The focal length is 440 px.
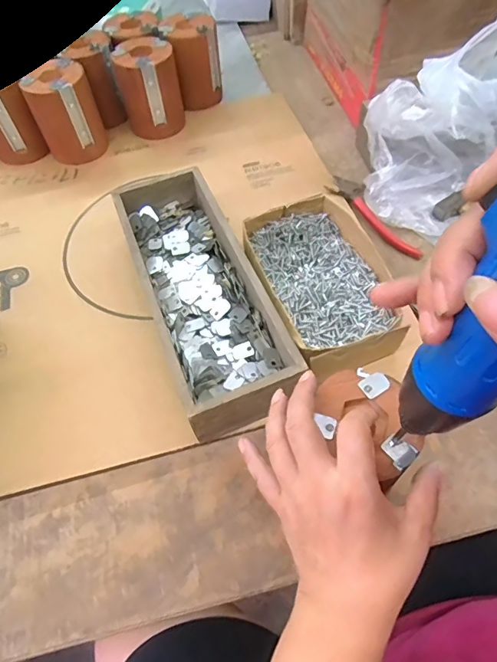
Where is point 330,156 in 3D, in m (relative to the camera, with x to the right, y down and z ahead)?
(0.111, -0.236, 0.595)

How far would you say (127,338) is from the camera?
441mm

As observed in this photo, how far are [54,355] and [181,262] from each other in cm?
15.8

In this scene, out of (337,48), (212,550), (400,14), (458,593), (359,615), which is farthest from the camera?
(337,48)

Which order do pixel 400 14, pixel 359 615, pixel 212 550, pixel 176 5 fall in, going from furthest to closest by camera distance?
1. pixel 176 5
2. pixel 400 14
3. pixel 212 550
4. pixel 359 615

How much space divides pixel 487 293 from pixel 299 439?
0.161m

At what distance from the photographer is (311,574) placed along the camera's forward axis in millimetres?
246

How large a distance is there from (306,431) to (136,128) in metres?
0.525

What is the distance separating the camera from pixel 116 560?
0.344 meters

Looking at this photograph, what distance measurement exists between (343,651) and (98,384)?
300mm

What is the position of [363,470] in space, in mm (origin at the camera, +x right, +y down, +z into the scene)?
(64, 78, 245)

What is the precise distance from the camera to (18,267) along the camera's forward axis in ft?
1.634

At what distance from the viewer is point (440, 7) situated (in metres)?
0.480

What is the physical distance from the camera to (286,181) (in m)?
0.559

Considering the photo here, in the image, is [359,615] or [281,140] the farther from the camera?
[281,140]

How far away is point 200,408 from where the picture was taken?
1.089 feet

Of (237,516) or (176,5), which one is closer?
(237,516)

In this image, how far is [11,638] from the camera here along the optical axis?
0.318m

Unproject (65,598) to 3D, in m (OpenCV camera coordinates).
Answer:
(-0.138, 0.202, 0.332)

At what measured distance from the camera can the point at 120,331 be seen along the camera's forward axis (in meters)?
0.446

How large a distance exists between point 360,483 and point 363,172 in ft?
1.469

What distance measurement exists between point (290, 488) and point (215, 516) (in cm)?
12.2

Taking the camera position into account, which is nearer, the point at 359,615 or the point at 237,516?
the point at 359,615
